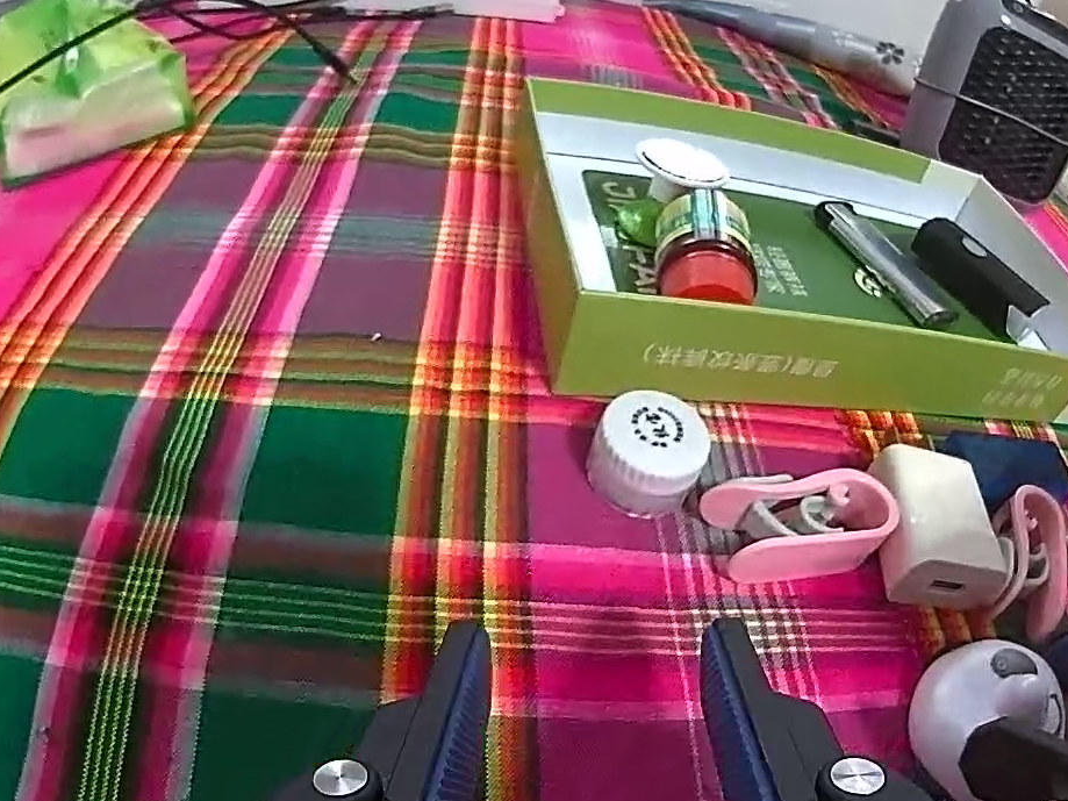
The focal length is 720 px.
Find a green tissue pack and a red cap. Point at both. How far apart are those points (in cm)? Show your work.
Green tissue pack: pixel (110, 92), depth: about 20.9 cm
Red cap: pixel (697, 276), depth: about 19.2 cm
Gap across the image: about 23.8 cm
Depth gap = 20.9 - 19.2 = 1.7 cm
Straight-line distance = sqrt(gap across the image^2 + depth gap^2) = sqrt(23.8^2 + 1.7^2) = 23.9 cm
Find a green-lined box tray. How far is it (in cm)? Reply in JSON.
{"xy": [821, 340], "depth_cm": 18.7}
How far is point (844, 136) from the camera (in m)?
0.289
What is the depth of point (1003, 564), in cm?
16.2
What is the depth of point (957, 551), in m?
0.162
